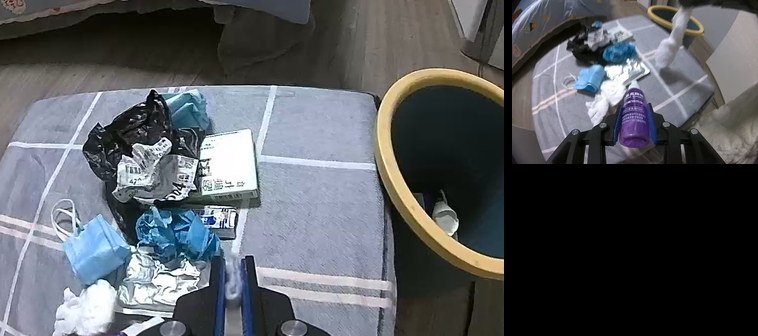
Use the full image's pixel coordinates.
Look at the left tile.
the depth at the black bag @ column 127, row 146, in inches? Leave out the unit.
12.3
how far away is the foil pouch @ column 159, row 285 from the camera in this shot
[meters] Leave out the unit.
0.273
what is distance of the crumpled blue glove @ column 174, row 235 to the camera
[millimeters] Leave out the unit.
273
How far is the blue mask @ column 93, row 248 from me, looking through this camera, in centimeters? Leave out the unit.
27.5
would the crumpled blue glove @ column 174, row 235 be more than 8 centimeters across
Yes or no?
no
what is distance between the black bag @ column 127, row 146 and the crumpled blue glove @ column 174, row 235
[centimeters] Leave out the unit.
10.8
